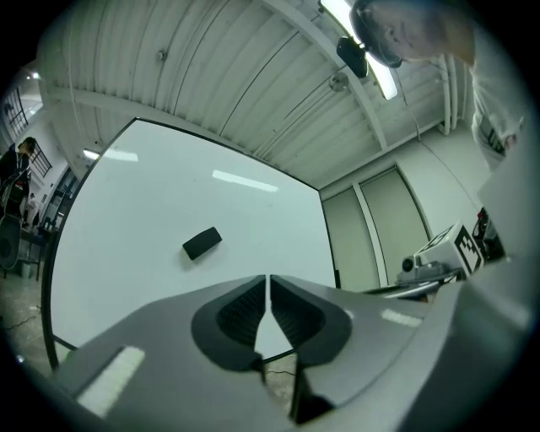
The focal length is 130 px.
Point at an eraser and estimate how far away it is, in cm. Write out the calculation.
Position in the image: (202, 243)
Endpoints: (186, 252), (218, 232)
Size in pixels = √((218 − 186)² + (252 − 232)²) = 38 px
Actual size ≈ 9.9 cm
Distance from the camera = focal length × actual size ÷ size in pixels = 130 × 9.9 ÷ 38 = 33.9 cm
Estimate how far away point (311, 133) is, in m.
1.465
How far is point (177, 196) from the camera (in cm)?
33.5
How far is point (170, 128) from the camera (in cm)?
38.4
